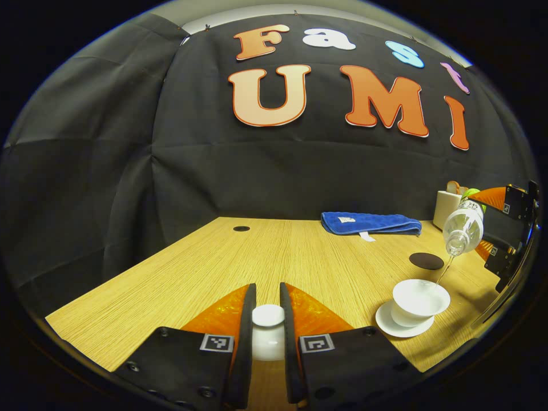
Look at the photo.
Q: What's the distance from my viewpoint to point (263, 291)?
A: 10.5 inches
Q: Point (369, 173) vs point (218, 258): how much deeper into the scene is the first?
A: 8.7 inches
Q: What's the camera's distance to point (161, 144)?
A: 23.0 inches
Q: From the camera's viewpoint, is point (382, 320) closer in than point (163, 304)? Reply YES or NO.
A: YES
Q: What distance is point (296, 212) from the camera at?
A: 28.7 inches
Q: What is the true 3D distance from point (163, 304) to point (382, 320)?
A: 12.0 inches
